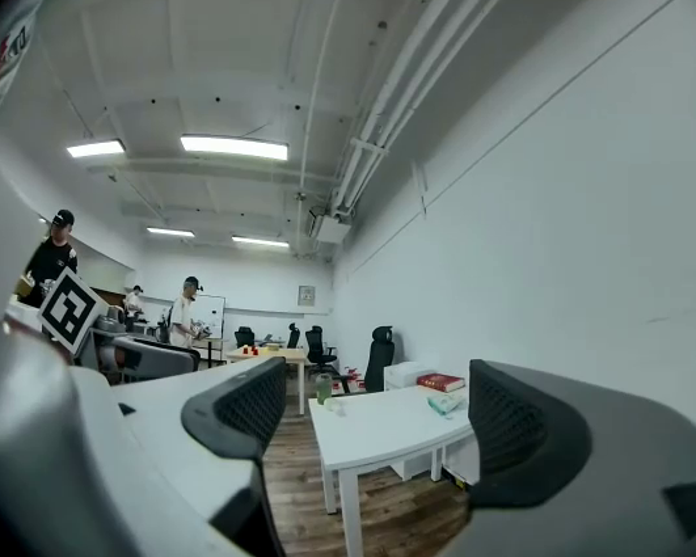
| measured depth of the worktop at (386, 429) | 672 millimetres |
